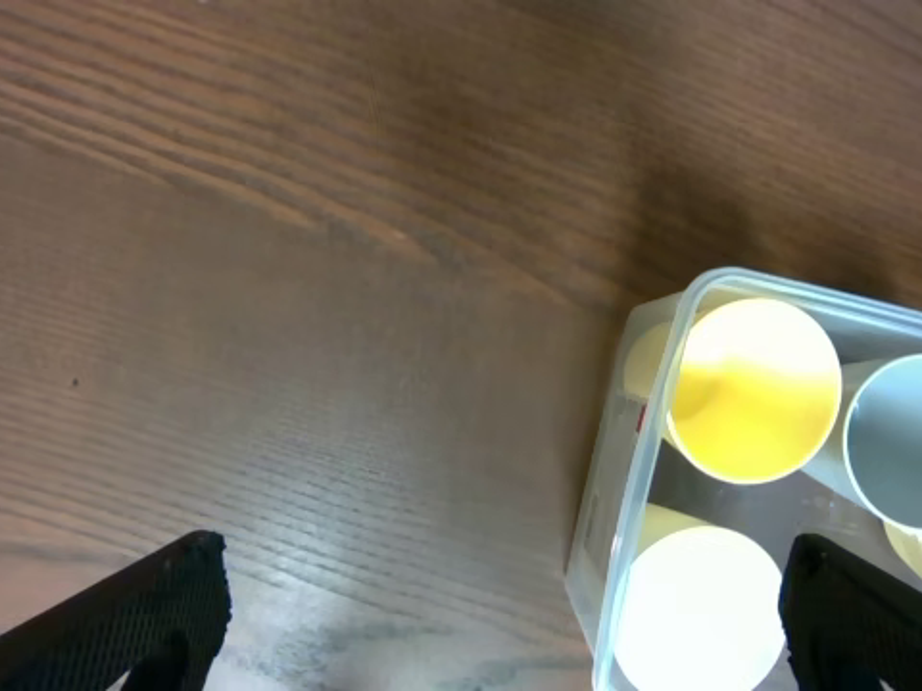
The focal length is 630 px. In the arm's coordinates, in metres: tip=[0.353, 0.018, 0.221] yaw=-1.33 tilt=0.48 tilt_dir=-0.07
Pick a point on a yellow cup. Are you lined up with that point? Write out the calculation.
Yellow cup: pixel (757, 384)
Where the gripper would land: (425, 409)
Offset right in the picture ≈ 0.158 m
Offset up in the picture ≈ 0.016 m
Picture right, in the arm's axes = (cos(yaw), sin(yaw)) = (cos(-1.33), sin(-1.33)) = (0.238, -0.971)
Picture up, in the arm's axes = (-sin(yaw), cos(yaw)) = (0.971, 0.238)
Move = offset right × picture right + offset up × picture up = 0.158 × (0.238, -0.971) + 0.016 × (0.971, 0.238) = (0.053, -0.150) m
New position = tip + move = (0.353, 0.018) + (0.053, -0.150) = (0.406, -0.132) m
Distance to move = √(0.053² + (-0.150)²) = 0.159 m
Lined up (within 0.02 m)? 0.159 ≥ 0.02, so no
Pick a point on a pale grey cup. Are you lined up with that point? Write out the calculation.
Pale grey cup: pixel (911, 457)
Where the gripper would land: (425, 409)
Offset right in the picture ≈ 0.229 m
Offset up in the picture ≈ -0.018 m
Picture right, in the arm's axes = (cos(yaw), sin(yaw)) = (cos(-1.33), sin(-1.33)) = (0.238, -0.971)
Picture up, in the arm's axes = (-sin(yaw), cos(yaw)) = (0.971, 0.238)
Move = offset right × picture right + offset up × picture up = 0.229 × (0.238, -0.971) + (-0.018) × (0.971, 0.238) = (0.037, -0.227) m
New position = tip + move = (0.353, 0.018) + (0.037, -0.227) = (0.390, -0.209) m
Distance to move = √(0.037² + (-0.227)²) = 0.230 m
Lined up (within 0.02 m)? 0.230 ≥ 0.02, so no
